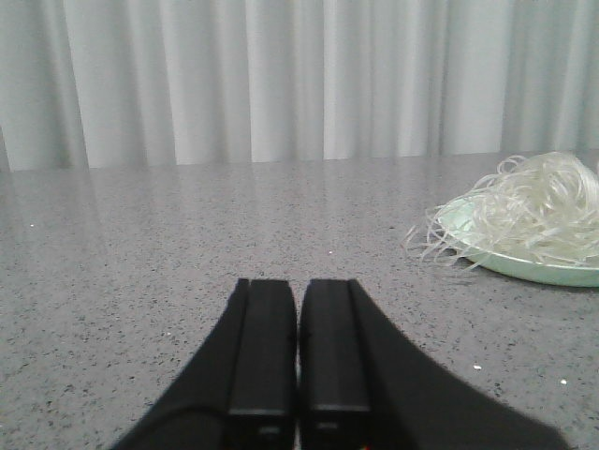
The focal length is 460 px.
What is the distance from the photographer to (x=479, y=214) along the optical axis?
1.212ft

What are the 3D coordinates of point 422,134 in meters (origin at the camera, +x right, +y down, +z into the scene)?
(0.210, -0.120, 0.792)

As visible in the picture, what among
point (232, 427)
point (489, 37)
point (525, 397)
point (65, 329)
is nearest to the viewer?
point (232, 427)

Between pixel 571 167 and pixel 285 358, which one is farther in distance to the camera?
pixel 571 167

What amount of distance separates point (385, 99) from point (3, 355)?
25.80 inches

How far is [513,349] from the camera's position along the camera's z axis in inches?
10.85

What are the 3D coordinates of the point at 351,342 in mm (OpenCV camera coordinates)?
(10, 27, 91)

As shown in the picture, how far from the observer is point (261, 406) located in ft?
0.235

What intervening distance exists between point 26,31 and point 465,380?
813mm

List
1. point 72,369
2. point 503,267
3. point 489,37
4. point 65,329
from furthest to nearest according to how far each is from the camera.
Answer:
point 489,37 > point 503,267 > point 65,329 > point 72,369

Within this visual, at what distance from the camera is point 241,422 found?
0.070 m

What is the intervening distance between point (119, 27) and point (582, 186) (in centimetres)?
69.5

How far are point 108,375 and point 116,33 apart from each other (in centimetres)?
63.4

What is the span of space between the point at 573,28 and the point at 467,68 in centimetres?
16.8

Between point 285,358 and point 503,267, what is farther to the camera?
point 503,267

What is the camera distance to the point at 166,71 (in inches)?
29.96

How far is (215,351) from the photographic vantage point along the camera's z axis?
8.3 cm

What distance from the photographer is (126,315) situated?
12.99 inches

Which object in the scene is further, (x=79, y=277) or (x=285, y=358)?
(x=79, y=277)

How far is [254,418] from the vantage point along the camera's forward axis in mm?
70

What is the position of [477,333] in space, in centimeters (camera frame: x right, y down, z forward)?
(11.2, 8.2, 29.2)

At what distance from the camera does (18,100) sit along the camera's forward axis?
0.767 meters
